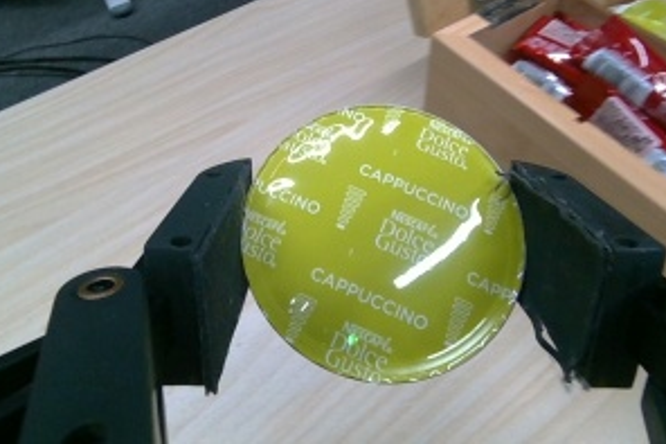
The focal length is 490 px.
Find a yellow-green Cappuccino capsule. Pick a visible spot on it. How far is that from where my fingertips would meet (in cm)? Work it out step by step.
Where the fingertips would meet: at (384, 201), depth ~ 11.2 cm
Yellow-green Cappuccino capsule: at (381, 242), depth ~ 7.7 cm
Forward = object depth - fingertip depth = 7.7 - 11.2 = -3.5 cm
Right of the fingertips ~ -0.4 cm
Down from the fingertips ~ 0.4 cm
Total distance = sqrt(forward**2 + right**2 + down**2) = sqrt((-3.5)**2 + (-0.4)**2 + 0.4**2) = 3.5 cm
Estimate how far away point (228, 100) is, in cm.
32.2
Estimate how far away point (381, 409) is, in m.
0.20
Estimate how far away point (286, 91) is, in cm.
32.5
